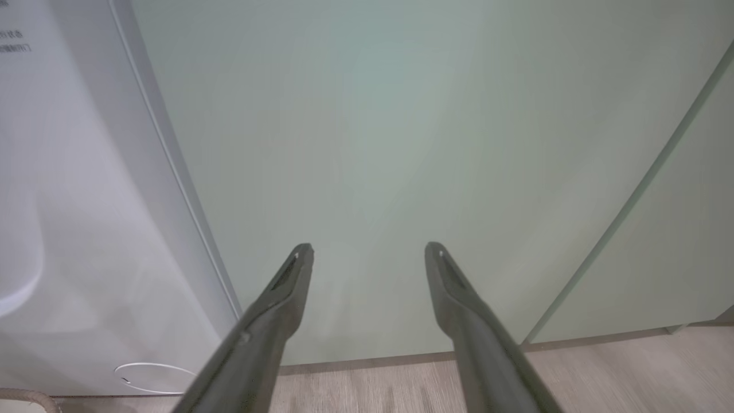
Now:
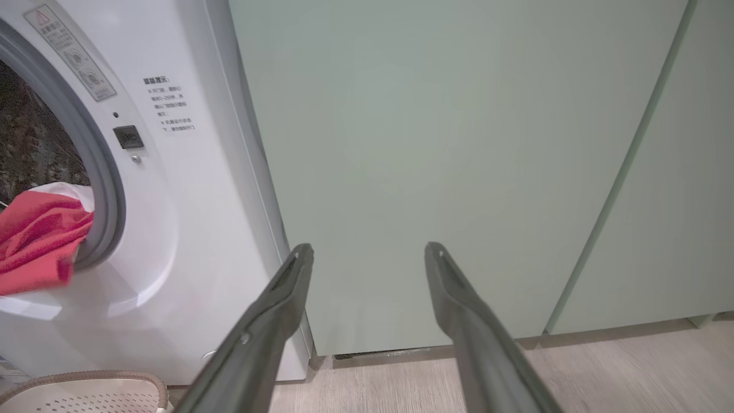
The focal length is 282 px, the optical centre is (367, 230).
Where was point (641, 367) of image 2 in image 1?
[617, 376]
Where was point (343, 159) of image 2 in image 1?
[291, 119]
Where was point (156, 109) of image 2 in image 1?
out of view
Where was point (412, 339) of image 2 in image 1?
[379, 349]
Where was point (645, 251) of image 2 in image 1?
[650, 261]
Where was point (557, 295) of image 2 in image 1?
[547, 305]
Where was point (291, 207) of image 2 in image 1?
[211, 187]
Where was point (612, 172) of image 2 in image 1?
[643, 167]
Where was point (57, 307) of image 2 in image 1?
out of view
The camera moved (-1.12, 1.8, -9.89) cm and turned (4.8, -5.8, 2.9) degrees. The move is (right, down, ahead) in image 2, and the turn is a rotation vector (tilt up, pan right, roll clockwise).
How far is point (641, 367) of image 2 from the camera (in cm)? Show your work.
In image 1: (617, 376)
Lens distortion: too large to triangulate
Depth ~ 54.9 cm
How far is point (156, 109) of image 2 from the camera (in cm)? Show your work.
In image 1: out of view, so can't triangulate
Depth ~ 25.4 cm
